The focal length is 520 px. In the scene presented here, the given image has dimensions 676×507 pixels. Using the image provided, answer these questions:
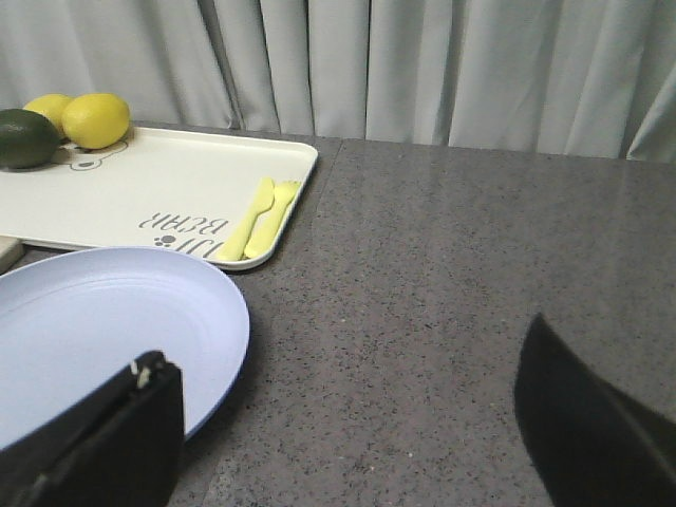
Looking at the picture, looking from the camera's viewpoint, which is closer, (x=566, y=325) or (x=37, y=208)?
(x=566, y=325)

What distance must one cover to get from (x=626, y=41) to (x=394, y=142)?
0.949 feet

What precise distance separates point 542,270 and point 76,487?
0.458 metres

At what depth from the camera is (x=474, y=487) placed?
0.303 metres

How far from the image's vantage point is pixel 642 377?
373mm

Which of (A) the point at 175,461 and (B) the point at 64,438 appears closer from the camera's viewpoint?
(B) the point at 64,438

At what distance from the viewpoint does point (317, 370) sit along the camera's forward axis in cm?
37.4

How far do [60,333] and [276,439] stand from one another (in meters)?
0.195

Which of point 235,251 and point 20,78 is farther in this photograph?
point 20,78

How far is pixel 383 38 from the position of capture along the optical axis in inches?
25.01

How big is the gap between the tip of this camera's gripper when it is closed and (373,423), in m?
0.238

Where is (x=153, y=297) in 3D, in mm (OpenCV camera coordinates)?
(-148, 46, 427)

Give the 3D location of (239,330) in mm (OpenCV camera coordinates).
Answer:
(-68, 63, 371)

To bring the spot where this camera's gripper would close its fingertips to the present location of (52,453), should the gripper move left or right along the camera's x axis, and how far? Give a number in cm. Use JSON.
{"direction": "left", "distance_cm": 4.3}

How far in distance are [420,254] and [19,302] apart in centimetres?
34.0

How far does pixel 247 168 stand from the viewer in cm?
62.5

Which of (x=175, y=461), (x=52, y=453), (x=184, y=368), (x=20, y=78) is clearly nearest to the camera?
(x=52, y=453)

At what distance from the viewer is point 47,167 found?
0.616 metres

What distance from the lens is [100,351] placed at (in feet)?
1.270

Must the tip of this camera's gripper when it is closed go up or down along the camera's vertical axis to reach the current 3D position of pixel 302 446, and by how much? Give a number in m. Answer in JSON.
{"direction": "down", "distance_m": 0.095}

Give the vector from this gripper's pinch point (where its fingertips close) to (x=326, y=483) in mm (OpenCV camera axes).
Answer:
(-7, 108, 187)

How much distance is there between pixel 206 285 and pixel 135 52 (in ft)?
1.429

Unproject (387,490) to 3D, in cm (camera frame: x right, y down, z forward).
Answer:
(3.0, 14.3, 30.1)

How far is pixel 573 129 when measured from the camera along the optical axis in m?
0.661

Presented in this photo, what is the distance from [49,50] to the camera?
730mm

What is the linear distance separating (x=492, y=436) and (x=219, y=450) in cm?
17.1

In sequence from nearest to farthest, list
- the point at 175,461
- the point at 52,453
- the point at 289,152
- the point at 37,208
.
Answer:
the point at 52,453 < the point at 175,461 < the point at 37,208 < the point at 289,152
